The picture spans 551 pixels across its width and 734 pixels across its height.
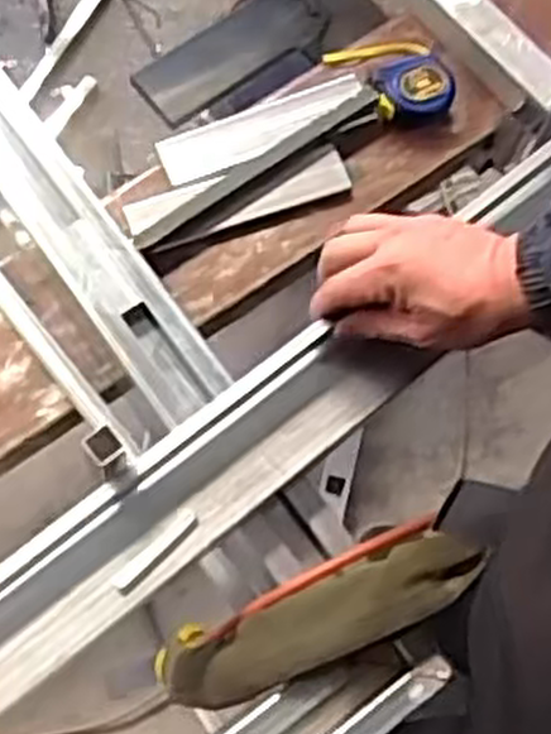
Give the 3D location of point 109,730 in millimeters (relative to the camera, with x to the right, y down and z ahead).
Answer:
(-220, 474, 1365)

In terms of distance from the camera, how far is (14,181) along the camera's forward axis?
0.75 m

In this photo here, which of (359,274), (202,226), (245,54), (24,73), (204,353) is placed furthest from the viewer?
(24,73)

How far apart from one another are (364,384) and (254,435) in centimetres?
8.5

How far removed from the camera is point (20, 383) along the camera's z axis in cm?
80.7

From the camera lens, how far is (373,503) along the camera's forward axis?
1482 millimetres

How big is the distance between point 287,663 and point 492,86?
1.770ft

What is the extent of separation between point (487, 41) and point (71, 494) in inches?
34.43

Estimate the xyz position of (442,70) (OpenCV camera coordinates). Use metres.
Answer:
(0.149, -0.265, 0.897)

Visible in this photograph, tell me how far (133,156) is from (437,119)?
836 mm

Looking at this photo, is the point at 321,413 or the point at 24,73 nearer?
the point at 321,413

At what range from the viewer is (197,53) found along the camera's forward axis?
1.09 metres

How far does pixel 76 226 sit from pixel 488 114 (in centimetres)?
39.6

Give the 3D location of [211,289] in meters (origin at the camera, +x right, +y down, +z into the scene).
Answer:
(-0.054, -0.065, 0.850)

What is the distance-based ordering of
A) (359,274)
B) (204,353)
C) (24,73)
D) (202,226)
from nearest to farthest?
(359,274) < (204,353) < (202,226) < (24,73)

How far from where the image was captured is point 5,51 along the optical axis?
161.5cm

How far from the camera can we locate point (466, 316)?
0.63 meters

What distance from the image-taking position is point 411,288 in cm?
63.3

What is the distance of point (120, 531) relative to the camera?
65.7 centimetres

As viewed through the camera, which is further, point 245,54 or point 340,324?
point 245,54

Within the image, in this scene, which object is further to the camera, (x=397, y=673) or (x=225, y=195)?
(x=225, y=195)

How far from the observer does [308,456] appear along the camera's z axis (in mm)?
681

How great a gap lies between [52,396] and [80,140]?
0.82 metres
